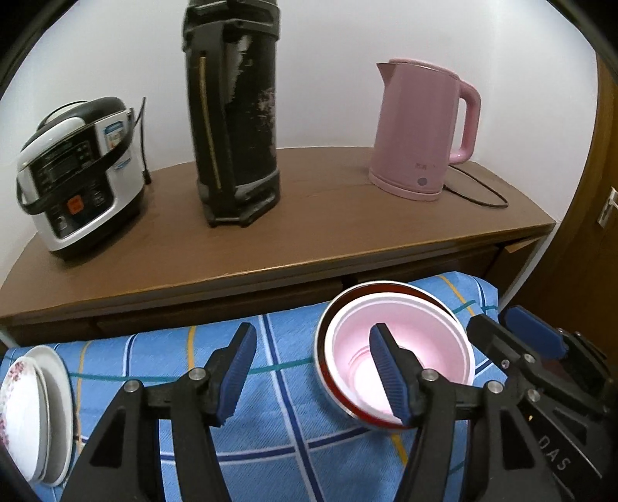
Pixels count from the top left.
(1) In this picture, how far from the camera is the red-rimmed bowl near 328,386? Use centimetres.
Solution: 13
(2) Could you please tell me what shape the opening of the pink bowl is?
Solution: The opening of the pink bowl is round.
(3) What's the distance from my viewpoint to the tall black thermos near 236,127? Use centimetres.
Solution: 20
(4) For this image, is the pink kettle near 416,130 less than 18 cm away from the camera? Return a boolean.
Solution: False
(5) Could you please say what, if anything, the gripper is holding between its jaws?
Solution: Nothing at all
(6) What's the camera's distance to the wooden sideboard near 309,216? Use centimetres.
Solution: 30
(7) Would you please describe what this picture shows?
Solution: Black gripper jaws with blue pads are in front of a blue striped cloth with nested bowls and white plates on it, while a pink kettle, a tall black container and a black and white cooker stand on a brown surface behind.
